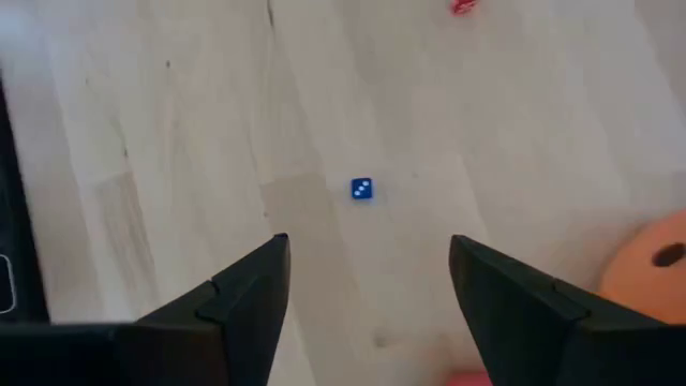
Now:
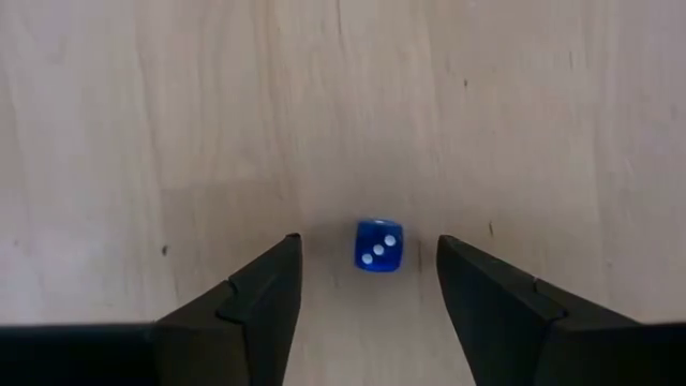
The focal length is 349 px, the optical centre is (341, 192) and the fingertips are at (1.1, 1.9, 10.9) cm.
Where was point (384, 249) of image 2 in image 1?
[363, 187]
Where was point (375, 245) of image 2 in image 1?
[359, 186]
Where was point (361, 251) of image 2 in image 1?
[354, 189]
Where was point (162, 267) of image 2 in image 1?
[265, 224]
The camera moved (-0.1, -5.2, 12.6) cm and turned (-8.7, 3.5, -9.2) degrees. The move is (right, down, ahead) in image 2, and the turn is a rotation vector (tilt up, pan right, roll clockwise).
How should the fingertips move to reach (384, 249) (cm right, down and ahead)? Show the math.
Match in image 1: (363, 187)
Lens distortion: small
Corrected for the turn = (363, 187) rotated by (8.7, -3.5, 9.2) degrees = (347, 136)
Disparity in y = 136 − 249 = -113 px
Pixels from centre = 136 − 192 = -56 px
Depth = (focal length × move down − pixels from centre × move ahead) / disparity = (349 × (-5.2) − (-56) × 12.6) / (-113) = (-1814.8 − (-705.6)) / (-113) = -1109.2 / (-113) = 9.8 cm
Right of the camera = (x − centre x) × depth / focal length = (384 − 341) × 9.8 / 349 = 1.2 cm
Down from the camera = (y − centre y) × depth / focal length = (249 − 192) × 9.8 / 349 = 1.6 cm
From the fingertips = (right, down, depth) − fingertips = (1.2, 1.6, 9.8) − (1.1, 1.9, 10.9) = (0.1, -0.3, -1.1) cm
Between the fingers? yes
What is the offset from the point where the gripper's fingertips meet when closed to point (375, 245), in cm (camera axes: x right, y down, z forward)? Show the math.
Match in image 1: (359, 186)
Lens distortion: small
Corrected for the turn = (359, 186) rotated by (8.7, -3.5, 9.2) degrees = (343, 134)
Disparity in y = 134 − 245 = -111 px
Pixels from centre = 134 − 192 = -58 px
Depth = (focal length × move down − pixels from centre × move ahead) / disparity = (349 × (-5.2) − (-58) × 12.6) / (-111) = (-1814.8 − (-730.8)) / (-111) = -1084 / (-111) = 9.8 cm
Right of the camera = (x − centre x) × depth / focal length = (375 − 341) × 9.8 / 349 = 1.0 cm
Down from the camera = (y − centre y) × depth / focal length = (245 − 192) × 9.8 / 349 = 1.5 cm
From the fingertips = (right, down, depth) − fingertips = (1.0, 1.5, 9.8) − (1.1, 1.9, 10.9) = (-0.1, -0.4, -1.1) cm
Between the fingers? yes
